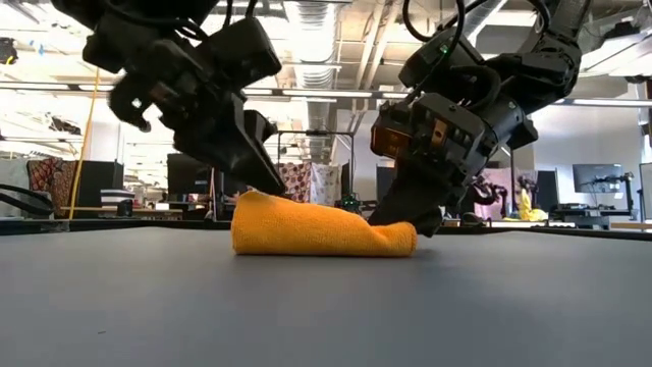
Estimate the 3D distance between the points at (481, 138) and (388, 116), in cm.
11.3
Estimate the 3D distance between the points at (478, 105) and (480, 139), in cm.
12.1
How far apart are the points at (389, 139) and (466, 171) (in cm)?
8.5
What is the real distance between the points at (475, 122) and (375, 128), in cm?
12.3
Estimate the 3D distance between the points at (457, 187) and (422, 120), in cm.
7.6
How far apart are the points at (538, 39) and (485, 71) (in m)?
0.065
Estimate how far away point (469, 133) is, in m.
0.234
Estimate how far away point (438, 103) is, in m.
0.248
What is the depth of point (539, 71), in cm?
32.5
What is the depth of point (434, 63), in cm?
33.4
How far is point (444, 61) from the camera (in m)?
0.331
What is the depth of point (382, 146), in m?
0.361
